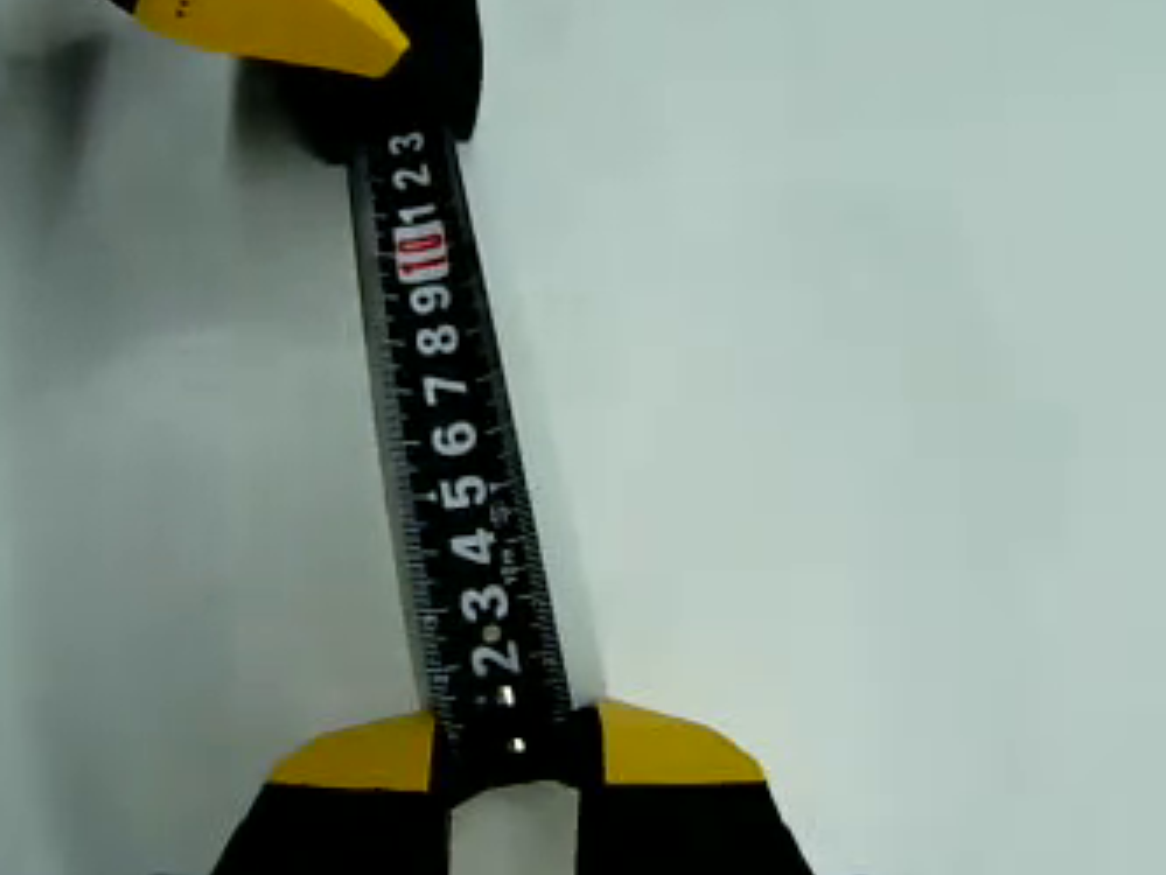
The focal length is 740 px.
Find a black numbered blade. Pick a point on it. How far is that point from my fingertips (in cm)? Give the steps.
Where the fingertips would meet: at (540, 683), depth ≈ 12.5 cm
Black numbered blade: at (477, 589), depth ≈ 11.4 cm
Ahead = object depth - fingertip depth = 11.4 - 12.5 = -1.1 cm
Right of the fingertips ≈ -1.1 cm
Down from the fingertips ≈ -2.3 cm
Distance = sqrt(ahead^2 + right^2 + down^2) = sqrt((-1.1)^2 + (-1.1)^2 + (-2.3)^2) = 2.8 cm
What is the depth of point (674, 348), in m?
0.150
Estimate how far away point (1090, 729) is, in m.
0.114
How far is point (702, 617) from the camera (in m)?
0.130
